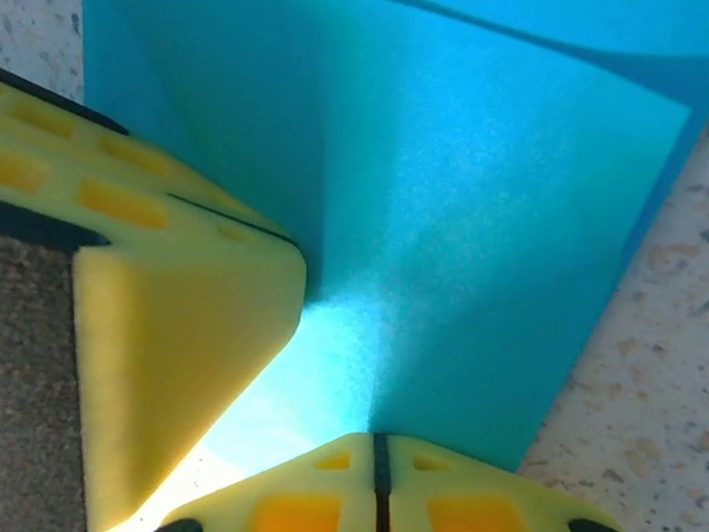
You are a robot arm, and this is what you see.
How far does the spot at pixel (423,16) lie from the point of view of this shot?
1) 0.064 m
2) 0.124 m
Answer:
1
What's the camera's distance to the spot at pixel (428,18)?
1) 0.064 m
2) 0.032 m
3) 0.008 m
4) 0.016 m
Answer:
1
Could you estimate how far the spot at pixel (477,28) is from the camera?
1) 0.122 m
2) 0.172 m
3) 0.061 m
4) 0.086 m
Answer:
3
